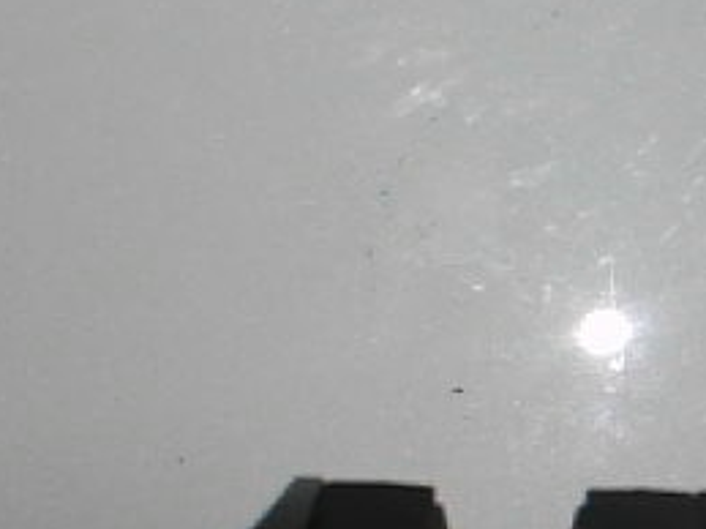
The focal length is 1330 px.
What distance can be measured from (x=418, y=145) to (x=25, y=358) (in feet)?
0.41

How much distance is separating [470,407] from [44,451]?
0.11 meters

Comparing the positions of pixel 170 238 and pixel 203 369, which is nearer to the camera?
pixel 203 369

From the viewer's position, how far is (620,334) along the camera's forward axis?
33.7cm

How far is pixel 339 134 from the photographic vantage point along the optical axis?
0.40 m

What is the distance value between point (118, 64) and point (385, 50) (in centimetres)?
8.8

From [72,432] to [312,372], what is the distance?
0.07m

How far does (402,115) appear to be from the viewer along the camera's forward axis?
0.40 meters

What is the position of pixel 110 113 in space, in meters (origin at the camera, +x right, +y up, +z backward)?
(-0.075, 0.047, -0.429)

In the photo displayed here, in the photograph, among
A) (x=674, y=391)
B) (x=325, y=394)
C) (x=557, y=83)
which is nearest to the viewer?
(x=674, y=391)

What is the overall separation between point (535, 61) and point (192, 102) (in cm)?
10.7

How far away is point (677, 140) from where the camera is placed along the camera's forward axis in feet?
1.21

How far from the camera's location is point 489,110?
1.284 ft

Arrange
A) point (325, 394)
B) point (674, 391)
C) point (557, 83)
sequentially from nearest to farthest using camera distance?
point (674, 391) < point (325, 394) < point (557, 83)

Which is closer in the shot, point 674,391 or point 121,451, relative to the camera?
point 674,391

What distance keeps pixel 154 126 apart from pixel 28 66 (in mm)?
56

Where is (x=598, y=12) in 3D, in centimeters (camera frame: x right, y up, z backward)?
(7.5, 7.7, -40.3)

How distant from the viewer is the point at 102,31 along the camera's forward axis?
0.45 m

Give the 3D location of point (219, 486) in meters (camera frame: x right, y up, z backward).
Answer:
(-0.033, -0.056, -0.343)

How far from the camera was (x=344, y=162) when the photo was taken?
39.4cm

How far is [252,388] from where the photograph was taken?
0.36m

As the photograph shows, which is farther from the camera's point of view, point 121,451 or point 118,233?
point 118,233

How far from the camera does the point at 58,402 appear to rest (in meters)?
0.37
